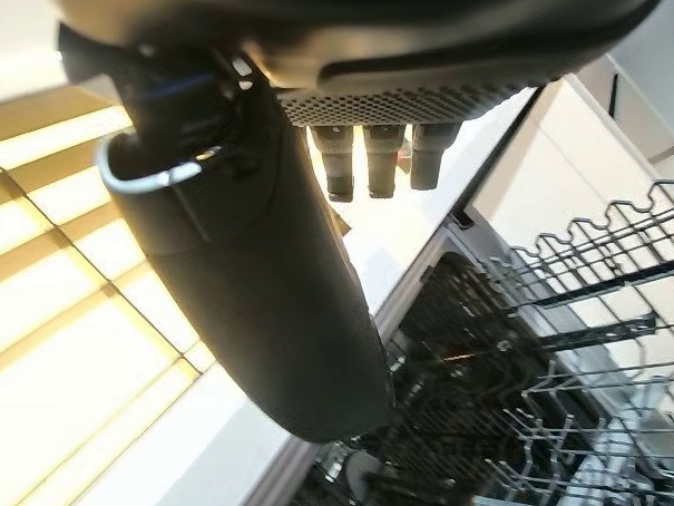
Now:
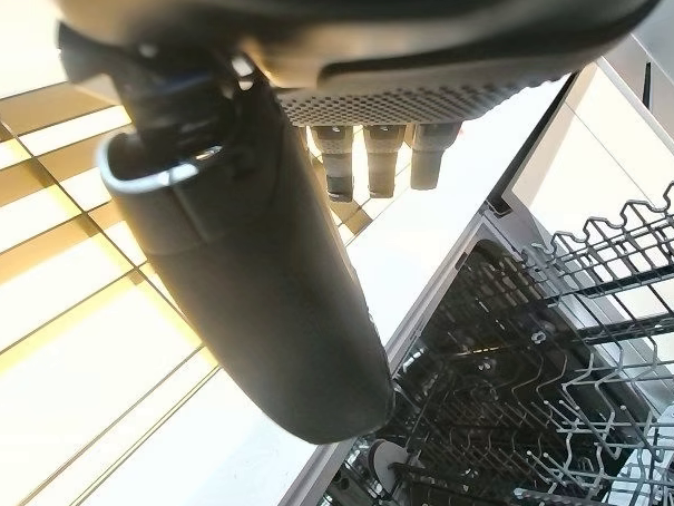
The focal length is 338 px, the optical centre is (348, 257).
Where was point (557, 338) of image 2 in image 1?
[521, 346]
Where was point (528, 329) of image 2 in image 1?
[494, 337]
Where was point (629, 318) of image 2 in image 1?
[584, 327]
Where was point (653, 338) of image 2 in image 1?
[607, 346]
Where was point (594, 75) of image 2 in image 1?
[560, 90]
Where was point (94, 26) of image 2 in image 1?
on the gripper
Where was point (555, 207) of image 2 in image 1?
[513, 223]
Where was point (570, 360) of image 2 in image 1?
[536, 367]
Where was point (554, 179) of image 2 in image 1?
[516, 194]
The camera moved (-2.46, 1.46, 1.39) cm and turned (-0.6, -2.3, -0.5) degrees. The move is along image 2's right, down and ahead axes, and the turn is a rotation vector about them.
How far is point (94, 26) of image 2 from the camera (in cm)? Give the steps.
In image 1: it moves with the camera, so can't triangulate
Estimated depth: about 5.1 cm
